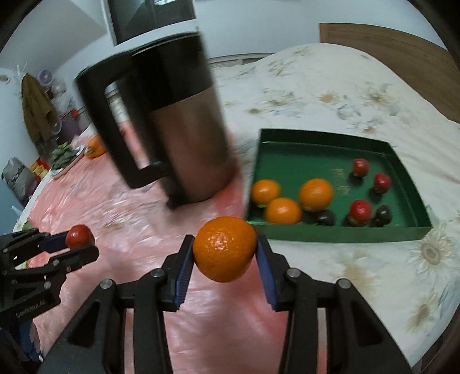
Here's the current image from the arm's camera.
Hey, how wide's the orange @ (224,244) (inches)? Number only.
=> 1.4
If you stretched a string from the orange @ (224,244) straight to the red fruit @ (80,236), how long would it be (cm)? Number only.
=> 13.8
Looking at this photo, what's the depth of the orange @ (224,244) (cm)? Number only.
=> 9.6
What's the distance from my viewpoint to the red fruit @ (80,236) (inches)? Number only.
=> 4.7
